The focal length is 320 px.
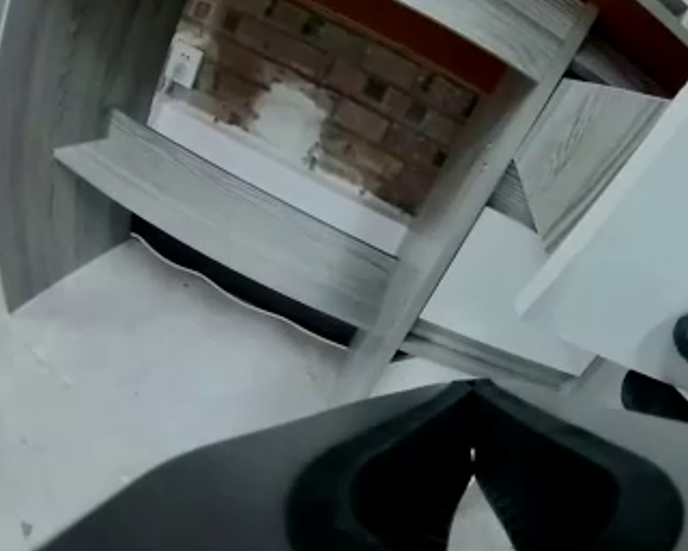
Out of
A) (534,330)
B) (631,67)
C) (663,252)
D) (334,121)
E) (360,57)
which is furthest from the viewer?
(334,121)

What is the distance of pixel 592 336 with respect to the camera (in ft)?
0.33

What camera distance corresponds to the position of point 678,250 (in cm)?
7.3

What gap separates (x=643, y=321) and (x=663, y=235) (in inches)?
1.53

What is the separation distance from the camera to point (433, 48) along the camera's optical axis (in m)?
0.39

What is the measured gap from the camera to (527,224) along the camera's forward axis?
23.4 centimetres

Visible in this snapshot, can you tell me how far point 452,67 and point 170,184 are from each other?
19.13 inches

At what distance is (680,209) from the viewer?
0.217 ft

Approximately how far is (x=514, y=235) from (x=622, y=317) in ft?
0.52

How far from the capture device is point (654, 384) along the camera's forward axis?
0.353 feet

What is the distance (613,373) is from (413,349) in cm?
22.0

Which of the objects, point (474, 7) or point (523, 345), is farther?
point (523, 345)

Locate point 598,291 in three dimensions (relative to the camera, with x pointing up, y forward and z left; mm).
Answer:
(-9, 91, -87)

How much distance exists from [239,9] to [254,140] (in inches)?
11.06

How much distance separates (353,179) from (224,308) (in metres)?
0.40

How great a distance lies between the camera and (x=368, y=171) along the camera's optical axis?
655 mm

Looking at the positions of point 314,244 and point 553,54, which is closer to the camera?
point 553,54

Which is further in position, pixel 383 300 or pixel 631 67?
pixel 383 300

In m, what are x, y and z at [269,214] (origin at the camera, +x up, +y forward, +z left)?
(0.098, 0.555, 0.124)

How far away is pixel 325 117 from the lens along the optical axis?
24.69 inches

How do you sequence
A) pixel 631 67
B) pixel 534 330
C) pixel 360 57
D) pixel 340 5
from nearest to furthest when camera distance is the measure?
pixel 631 67 < pixel 534 330 < pixel 340 5 < pixel 360 57

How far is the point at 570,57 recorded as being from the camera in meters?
0.16

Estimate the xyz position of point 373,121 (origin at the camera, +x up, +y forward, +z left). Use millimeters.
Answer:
(302, 605, -44)
